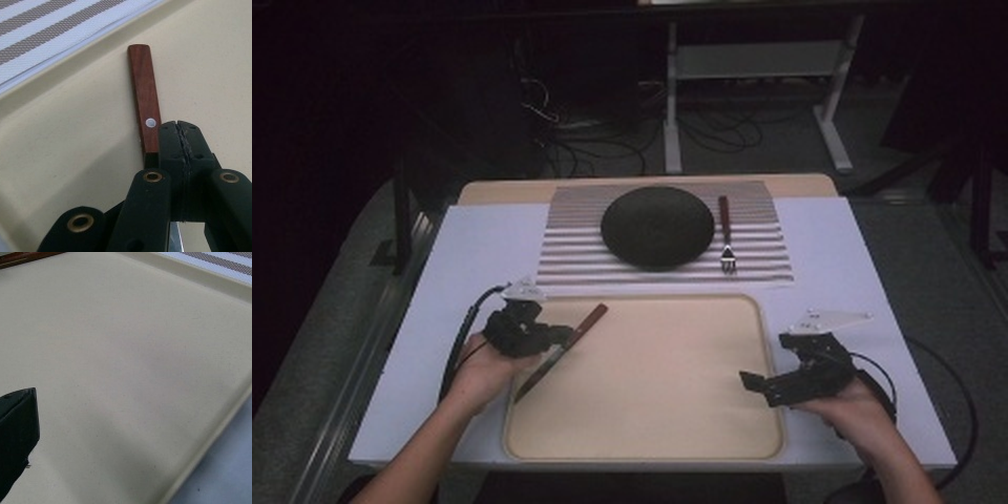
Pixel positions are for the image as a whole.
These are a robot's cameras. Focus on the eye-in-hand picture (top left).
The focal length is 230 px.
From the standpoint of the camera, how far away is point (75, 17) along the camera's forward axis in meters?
0.184

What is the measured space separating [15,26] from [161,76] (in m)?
0.112

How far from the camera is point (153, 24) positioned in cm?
17.9

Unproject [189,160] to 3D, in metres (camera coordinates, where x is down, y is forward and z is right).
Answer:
(0.012, 0.076, 0.022)

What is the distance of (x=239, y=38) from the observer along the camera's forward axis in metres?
0.181

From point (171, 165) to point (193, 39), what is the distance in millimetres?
137

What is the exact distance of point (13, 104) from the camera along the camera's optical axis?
5.60 inches

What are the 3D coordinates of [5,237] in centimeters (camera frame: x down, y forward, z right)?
(4.9, 10.7, -5.2)

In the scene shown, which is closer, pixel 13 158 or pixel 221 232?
pixel 221 232

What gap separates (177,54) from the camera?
0.557 ft

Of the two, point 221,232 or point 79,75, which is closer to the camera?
point 221,232

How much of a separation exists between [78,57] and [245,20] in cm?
15.1

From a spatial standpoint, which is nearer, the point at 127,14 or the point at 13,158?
the point at 13,158

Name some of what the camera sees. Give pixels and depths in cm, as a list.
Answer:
- reddish wooden handle (144,89): 14.6 cm

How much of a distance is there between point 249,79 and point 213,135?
60mm

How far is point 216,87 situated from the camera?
160mm

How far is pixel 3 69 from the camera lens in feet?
0.526

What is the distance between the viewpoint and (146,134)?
131 millimetres
